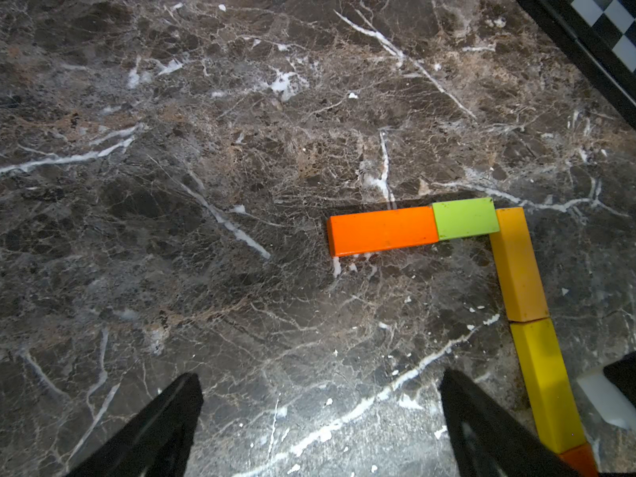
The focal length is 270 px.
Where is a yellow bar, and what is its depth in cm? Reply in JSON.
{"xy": [526, 305], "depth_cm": 22.2}
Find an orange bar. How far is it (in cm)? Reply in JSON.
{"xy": [380, 231], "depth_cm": 21.0}
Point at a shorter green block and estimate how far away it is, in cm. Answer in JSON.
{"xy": [462, 217], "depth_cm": 22.6}
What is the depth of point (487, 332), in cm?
22.7
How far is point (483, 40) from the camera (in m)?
0.29
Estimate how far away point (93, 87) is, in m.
0.20
